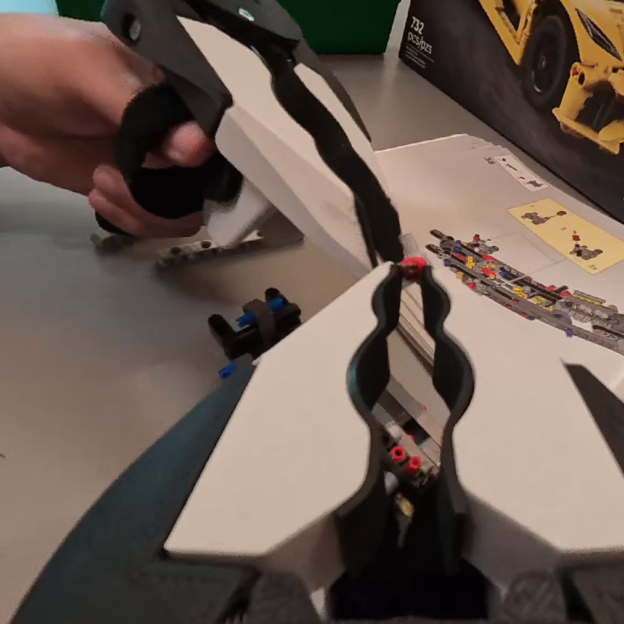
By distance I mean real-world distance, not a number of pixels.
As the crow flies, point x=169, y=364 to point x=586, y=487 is 22 centimeters.
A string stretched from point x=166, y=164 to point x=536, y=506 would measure 18 centimeters.
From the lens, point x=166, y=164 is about 20 centimeters away.
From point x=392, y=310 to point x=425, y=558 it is 12 centimeters.
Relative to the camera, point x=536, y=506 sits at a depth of 6 centimeters.
